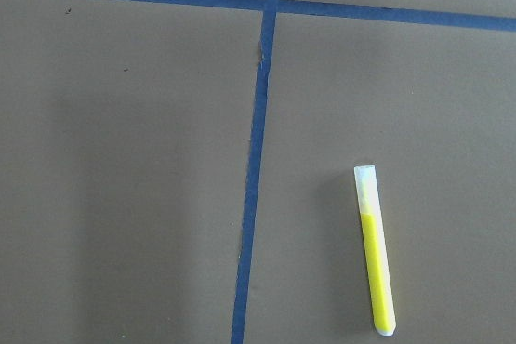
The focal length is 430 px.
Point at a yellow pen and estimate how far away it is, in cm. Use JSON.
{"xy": [376, 261], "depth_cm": 33.5}
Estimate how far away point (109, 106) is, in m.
0.345
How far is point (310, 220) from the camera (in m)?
0.341
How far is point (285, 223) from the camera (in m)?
0.342
